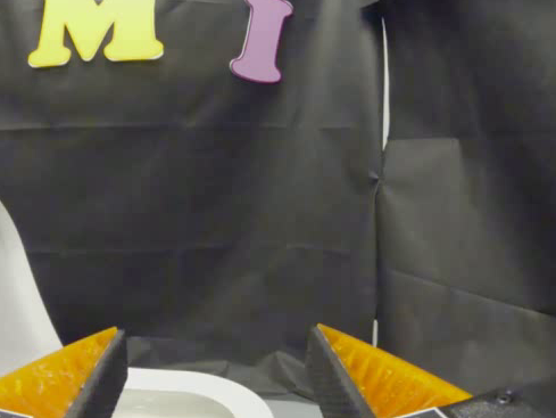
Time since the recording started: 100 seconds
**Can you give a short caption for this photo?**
Gripper view of colorful letters on a dark backdrop

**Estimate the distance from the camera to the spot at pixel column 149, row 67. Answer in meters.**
0.877 meters

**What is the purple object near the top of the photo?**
It is a purple cutout shaped like the letter I.

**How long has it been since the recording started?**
It has been 100 seconds since the recording started.

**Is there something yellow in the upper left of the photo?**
Yes, there is.

